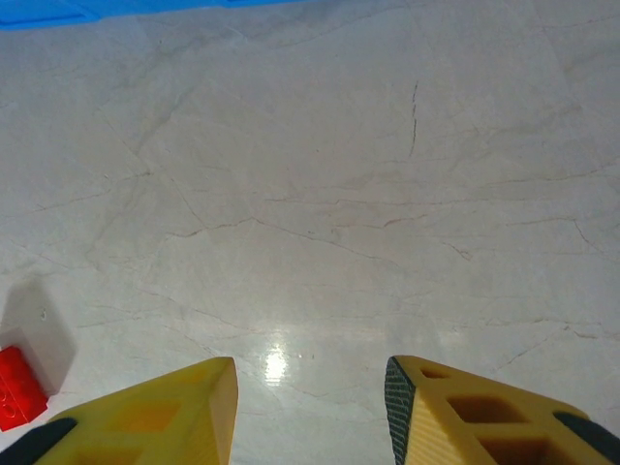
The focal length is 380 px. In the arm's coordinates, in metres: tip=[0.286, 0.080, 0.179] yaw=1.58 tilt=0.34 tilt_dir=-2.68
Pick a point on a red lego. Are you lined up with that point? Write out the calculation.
Red lego: pixel (22, 396)
Spot straight below the gripper: (348, 246)
Offset right in the picture ≈ -0.270 m
Offset up in the picture ≈ -0.131 m
Picture right, in the arm's axes = (cos(yaw), sin(yaw)) = (cos(1.58), sin(1.58)) = (-0.009, 1.000)
Picture up, in the arm's axes = (-sin(yaw), cos(yaw)) = (-1.000, -0.009)
Move = offset right · picture right + offset up · picture up = -0.270 · (-0.009, 1.000) + (-0.131) · (-1.000, -0.009) = (0.133, -0.269) m
Goal = tip + move = (0.286, 0.080) + (0.133, -0.269) = (0.419, -0.189) m
Length of the move = √(0.133² + (-0.269)²) = 0.300 m
Lined up (within 0.02 m)? 0.300 ≥ 0.02, so no
